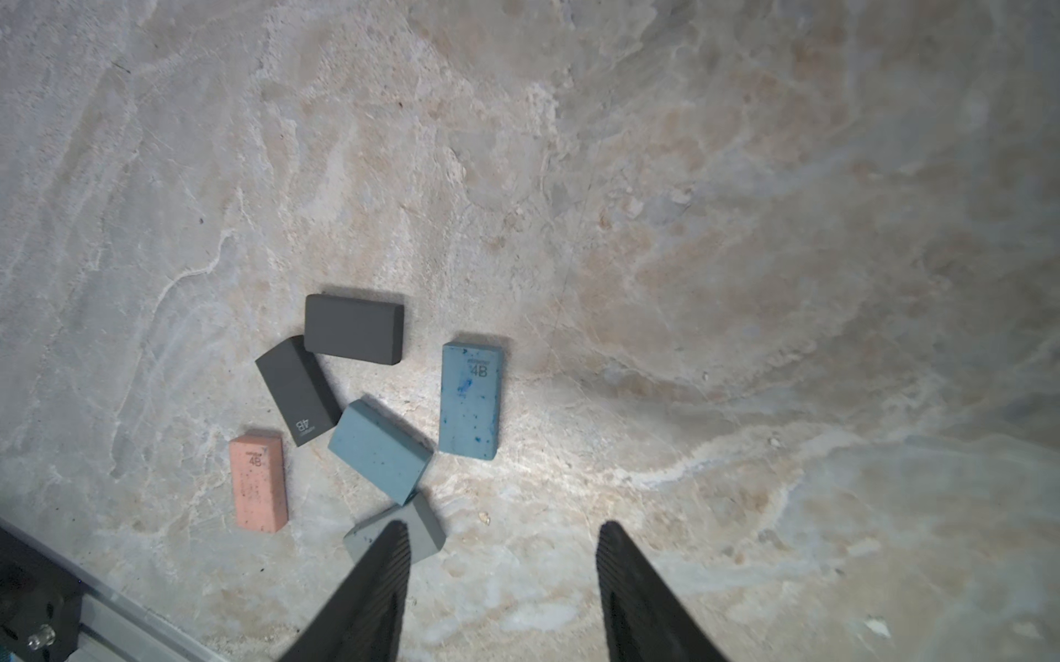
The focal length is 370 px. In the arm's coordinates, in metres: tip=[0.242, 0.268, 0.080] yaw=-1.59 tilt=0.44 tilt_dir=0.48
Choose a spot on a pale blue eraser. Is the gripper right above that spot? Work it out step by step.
Pale blue eraser: pixel (472, 364)
Where the gripper would land: (543, 443)
Gap right in the image ≈ -0.029 m
Gap up in the image ≈ 0.033 m
Image right, in the arm's axes = (cos(yaw), sin(yaw)) = (cos(-1.59), sin(-1.59)) = (-0.019, -1.000)
Image up, in the arm's axes = (-sin(yaw), cos(yaw)) = (1.000, -0.019)
Move = gap right * image right + gap up * image up = -0.029 * (-0.019, -1.000) + 0.033 * (1.000, -0.019) = (0.034, 0.028) m
Target = tip + move = (0.242, 0.268) + (0.034, 0.028) = (0.276, 0.296) m
Length of the move = sqrt(0.034^2 + 0.028^2) = 0.044 m
Lined up (within 0.02 m)? 0.044 >= 0.02, so no
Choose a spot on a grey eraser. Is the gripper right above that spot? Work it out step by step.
Grey eraser: pixel (425, 520)
Where the gripper would land: (543, 443)
Gap right in the image ≈ -0.052 m
Gap up in the image ≈ -0.035 m
Image right, in the arm's axes = (cos(yaw), sin(yaw)) = (cos(-1.59), sin(-1.59)) = (-0.019, -1.000)
Image up, in the arm's axes = (-sin(yaw), cos(yaw)) = (1.000, -0.019)
Move = gap right * image right + gap up * image up = -0.052 * (-0.019, -1.000) + (-0.035) * (1.000, -0.019) = (-0.034, 0.053) m
Target = tip + move = (0.242, 0.268) + (-0.034, 0.053) = (0.208, 0.321) m
Length of the move = sqrt((-0.034)^2 + 0.053^2) = 0.063 m
Lined up (within 0.02 m)? 0.063 >= 0.02, so no
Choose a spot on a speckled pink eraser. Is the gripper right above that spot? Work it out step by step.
Speckled pink eraser: pixel (255, 453)
Where the gripper would land: (543, 443)
Gap right in the image ≈ -0.141 m
Gap up in the image ≈ -0.014 m
Image right, in the arm's axes = (cos(yaw), sin(yaw)) = (cos(-1.59), sin(-1.59)) = (-0.019, -1.000)
Image up, in the arm's axes = (-sin(yaw), cos(yaw)) = (1.000, -0.019)
Move = gap right * image right + gap up * image up = -0.141 * (-0.019, -1.000) + (-0.014) * (1.000, -0.019) = (-0.011, 0.141) m
Target = tip + move = (0.242, 0.268) + (-0.011, 0.141) = (0.231, 0.409) m
Length of the move = sqrt((-0.011)^2 + 0.141^2) = 0.141 m
Lined up (within 0.02 m)? 0.141 >= 0.02, so no
